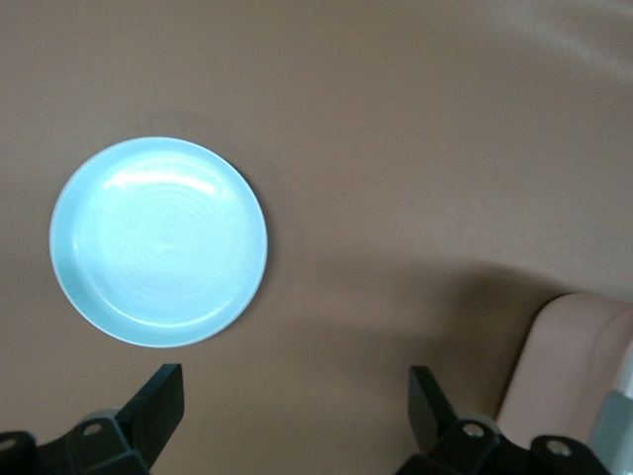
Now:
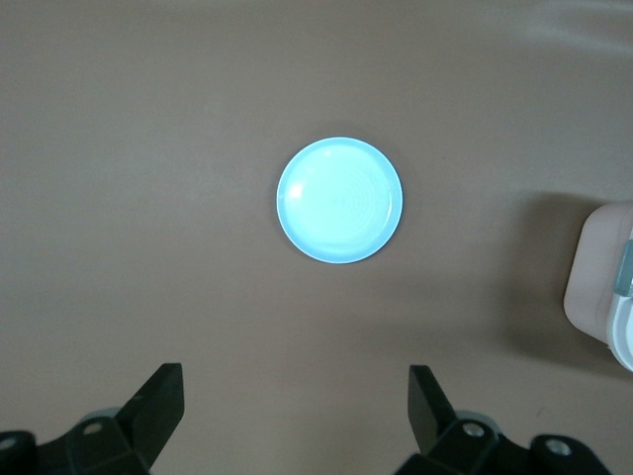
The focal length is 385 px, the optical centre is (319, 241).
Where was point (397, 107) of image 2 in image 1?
[279, 100]
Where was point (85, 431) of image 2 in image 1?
on the gripper
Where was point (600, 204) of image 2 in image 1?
[564, 291]
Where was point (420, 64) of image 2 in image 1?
[325, 37]
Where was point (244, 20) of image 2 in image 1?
out of view
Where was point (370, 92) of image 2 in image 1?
[238, 69]
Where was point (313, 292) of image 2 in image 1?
[110, 384]
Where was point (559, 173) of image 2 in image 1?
[512, 237]
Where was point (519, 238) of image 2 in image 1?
[445, 328]
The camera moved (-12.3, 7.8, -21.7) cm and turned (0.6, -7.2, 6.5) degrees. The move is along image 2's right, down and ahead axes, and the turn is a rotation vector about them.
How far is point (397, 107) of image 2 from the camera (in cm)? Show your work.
Same point in image 1: (279, 100)
Lens distortion: small
With the camera's turn undone = (279, 100) rotated by (-0.6, 7.2, -6.5) degrees = (312, 108)
Disparity in x = 312 - 397 = -85 px
Pixels from centre = 312 - 319 = -7 px
Depth = (focal length · move right - pixels from centre · move ahead) / disparity = (385 · (-12.3) - (-7) · (-21.7)) / (-85) = (-4735.5 - 151.9) / (-85) = -4887.4 / (-85) = 57.5 cm
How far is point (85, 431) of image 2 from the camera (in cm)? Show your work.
Same point in image 1: it moves with the camera, so can't triangulate
Depth by eye ≈ 10.2 cm
